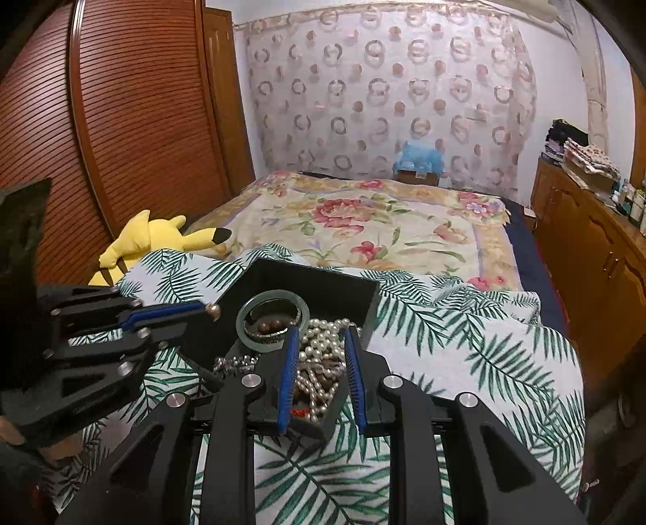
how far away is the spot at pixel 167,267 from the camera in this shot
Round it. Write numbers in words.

Thirty-five centimetres.

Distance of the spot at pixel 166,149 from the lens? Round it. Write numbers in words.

Eighty-seven centimetres.

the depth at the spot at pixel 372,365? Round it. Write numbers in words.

Nine centimetres.

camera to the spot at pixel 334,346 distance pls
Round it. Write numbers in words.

Twenty centimetres.

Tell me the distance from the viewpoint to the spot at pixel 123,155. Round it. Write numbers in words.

Sixty-seven centimetres.

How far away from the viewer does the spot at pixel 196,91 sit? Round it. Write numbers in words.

Ninety-one centimetres.

